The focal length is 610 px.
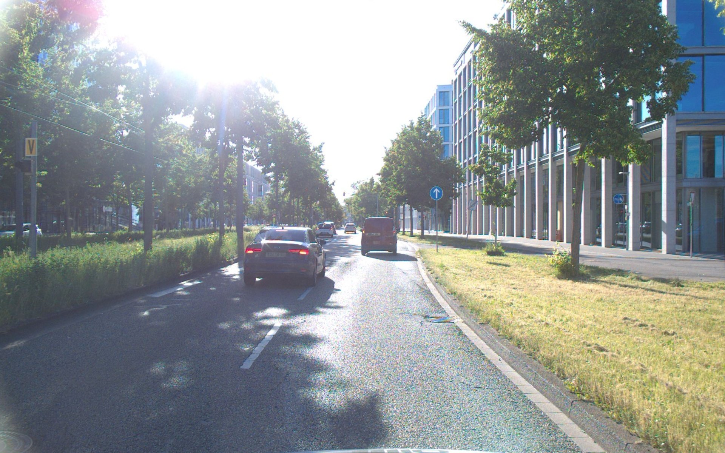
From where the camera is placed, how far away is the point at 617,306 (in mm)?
9987

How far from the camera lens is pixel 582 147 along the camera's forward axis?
17295 mm

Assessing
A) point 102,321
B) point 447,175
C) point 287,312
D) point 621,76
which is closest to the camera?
point 102,321

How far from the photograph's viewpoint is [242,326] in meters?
8.88

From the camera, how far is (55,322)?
28.1 feet

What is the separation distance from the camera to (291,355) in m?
7.03

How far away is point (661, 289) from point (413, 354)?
29.6 ft

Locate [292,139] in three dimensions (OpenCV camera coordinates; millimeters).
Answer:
(-5883, -6193, 47454)

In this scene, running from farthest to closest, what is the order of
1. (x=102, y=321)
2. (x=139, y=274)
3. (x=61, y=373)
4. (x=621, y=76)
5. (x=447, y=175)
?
(x=447, y=175)
(x=621, y=76)
(x=139, y=274)
(x=102, y=321)
(x=61, y=373)

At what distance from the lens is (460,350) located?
7711 millimetres

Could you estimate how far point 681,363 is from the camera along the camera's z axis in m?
5.84

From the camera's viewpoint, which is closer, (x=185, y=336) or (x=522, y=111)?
(x=185, y=336)

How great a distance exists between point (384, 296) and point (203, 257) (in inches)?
283

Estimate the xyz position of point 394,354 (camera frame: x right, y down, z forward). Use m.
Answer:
(0.31, 1.49, 7.26)

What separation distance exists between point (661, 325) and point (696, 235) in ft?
109

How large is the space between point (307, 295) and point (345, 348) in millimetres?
5407

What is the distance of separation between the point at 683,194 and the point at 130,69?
3196cm

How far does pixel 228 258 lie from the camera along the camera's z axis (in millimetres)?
21541

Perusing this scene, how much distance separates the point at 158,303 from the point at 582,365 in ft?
26.0

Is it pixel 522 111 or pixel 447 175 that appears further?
pixel 447 175

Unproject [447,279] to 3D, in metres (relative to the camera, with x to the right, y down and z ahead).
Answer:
(1.92, 1.31, 14.79)

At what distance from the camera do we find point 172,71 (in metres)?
14.6

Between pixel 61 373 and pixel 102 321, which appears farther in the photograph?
pixel 102 321
